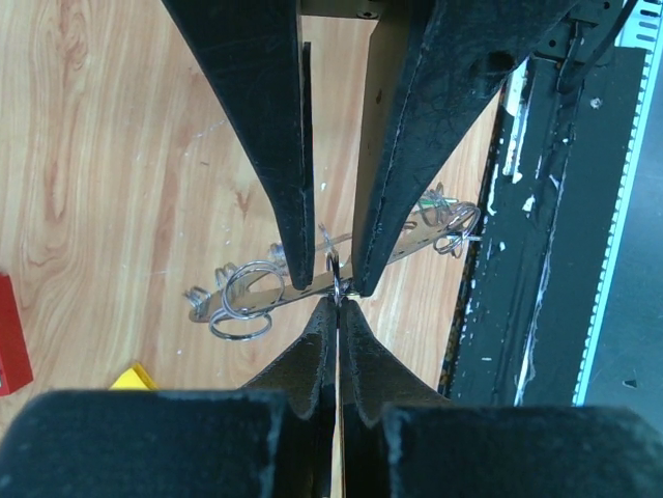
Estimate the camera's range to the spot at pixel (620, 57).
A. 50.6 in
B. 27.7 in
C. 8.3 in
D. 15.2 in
D. 15.2 in
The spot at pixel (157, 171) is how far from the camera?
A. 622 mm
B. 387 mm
B. 387 mm
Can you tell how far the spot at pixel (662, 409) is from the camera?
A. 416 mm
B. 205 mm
A. 416 mm
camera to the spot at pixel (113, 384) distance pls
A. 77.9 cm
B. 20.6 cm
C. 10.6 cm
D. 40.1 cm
D. 40.1 cm
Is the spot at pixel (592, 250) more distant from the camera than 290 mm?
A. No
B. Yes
B. Yes
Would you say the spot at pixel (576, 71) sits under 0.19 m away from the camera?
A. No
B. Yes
A. No
